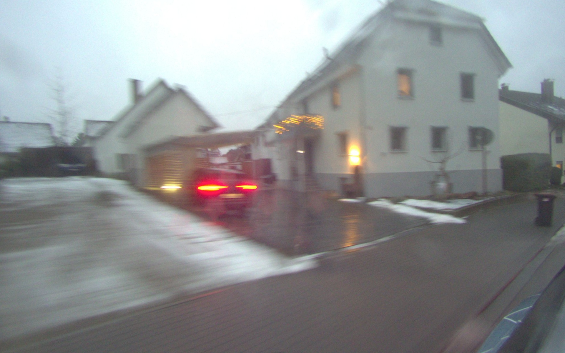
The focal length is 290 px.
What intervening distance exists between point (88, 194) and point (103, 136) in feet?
28.5

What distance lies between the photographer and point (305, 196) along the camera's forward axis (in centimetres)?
1476

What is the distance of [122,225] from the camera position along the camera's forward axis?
6631 millimetres

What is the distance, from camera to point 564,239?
6738 mm

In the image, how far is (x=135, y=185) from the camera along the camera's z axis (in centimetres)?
1332

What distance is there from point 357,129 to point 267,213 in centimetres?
627

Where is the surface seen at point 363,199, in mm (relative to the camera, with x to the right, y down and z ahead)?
(3736, 1121, 12898)

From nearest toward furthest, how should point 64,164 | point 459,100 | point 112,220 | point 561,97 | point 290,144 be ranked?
point 112,220
point 459,100
point 290,144
point 64,164
point 561,97

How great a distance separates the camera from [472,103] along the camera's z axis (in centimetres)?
1486

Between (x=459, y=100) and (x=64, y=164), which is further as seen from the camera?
(x=64, y=164)

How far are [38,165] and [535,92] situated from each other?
52.2 meters

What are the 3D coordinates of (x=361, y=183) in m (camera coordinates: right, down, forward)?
(3.70, 0.43, 13.07)

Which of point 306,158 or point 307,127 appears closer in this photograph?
point 307,127

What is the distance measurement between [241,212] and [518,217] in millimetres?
8912

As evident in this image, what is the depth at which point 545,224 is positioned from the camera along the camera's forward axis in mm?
8136

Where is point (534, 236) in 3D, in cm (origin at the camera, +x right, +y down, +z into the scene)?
(604, 145, 689)

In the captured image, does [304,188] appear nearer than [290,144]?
Yes

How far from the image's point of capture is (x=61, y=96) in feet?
95.6

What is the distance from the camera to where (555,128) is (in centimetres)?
2499

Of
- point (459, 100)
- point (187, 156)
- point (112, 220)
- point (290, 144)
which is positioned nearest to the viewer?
point (112, 220)

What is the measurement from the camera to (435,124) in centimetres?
1401

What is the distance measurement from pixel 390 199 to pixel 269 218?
5492mm

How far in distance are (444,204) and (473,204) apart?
0.90 m
